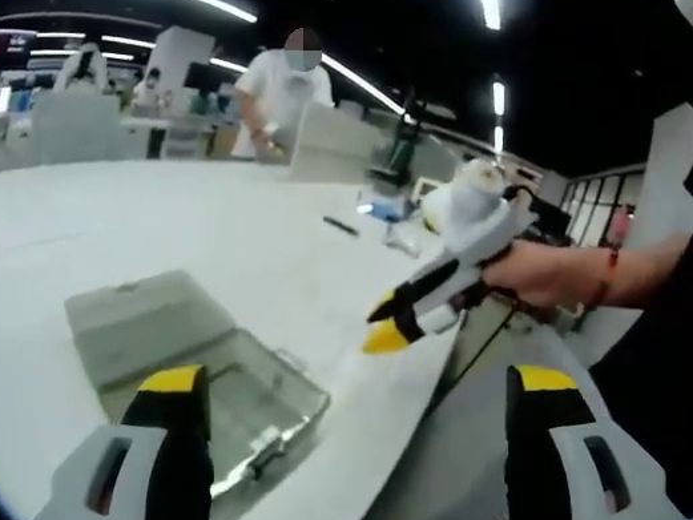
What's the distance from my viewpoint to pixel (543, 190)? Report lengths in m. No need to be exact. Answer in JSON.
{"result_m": 4.41}

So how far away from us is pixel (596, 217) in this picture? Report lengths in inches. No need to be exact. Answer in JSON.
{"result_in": 131}

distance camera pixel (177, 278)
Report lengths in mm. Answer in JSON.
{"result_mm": 298}

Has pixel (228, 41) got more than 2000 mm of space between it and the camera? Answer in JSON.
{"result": true}

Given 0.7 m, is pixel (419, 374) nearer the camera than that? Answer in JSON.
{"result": true}

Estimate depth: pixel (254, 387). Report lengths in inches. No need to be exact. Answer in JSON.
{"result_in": 10}

